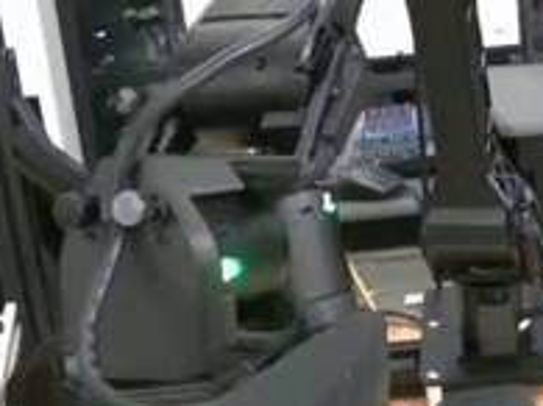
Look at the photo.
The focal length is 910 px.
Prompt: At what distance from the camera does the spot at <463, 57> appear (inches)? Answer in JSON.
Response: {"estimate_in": 23.4}

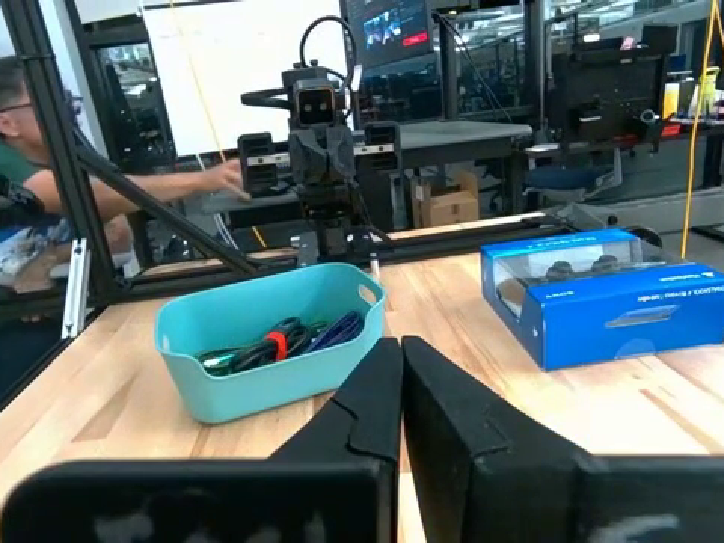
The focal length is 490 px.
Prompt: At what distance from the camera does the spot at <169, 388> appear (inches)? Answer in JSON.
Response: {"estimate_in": 18.8}

